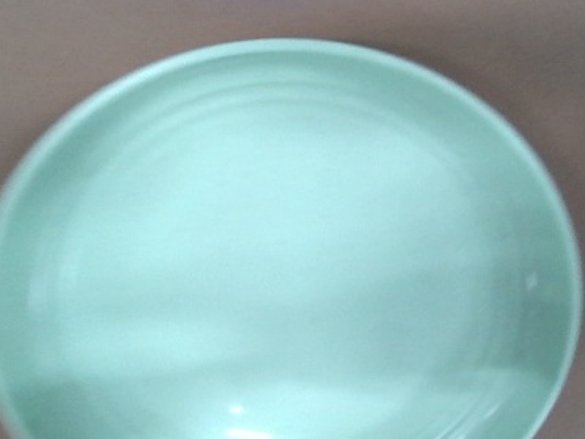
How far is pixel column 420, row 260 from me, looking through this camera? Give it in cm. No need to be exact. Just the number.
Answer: 22
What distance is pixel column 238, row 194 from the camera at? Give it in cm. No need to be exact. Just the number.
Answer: 21
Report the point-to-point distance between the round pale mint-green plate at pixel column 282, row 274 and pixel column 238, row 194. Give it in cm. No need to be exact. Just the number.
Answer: 3
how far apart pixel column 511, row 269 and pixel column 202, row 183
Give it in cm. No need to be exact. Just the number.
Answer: 11
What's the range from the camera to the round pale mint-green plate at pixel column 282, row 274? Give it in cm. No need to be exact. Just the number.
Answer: 22
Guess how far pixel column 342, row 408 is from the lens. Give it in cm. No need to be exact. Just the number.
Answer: 24
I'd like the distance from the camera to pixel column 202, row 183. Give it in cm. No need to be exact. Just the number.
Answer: 20
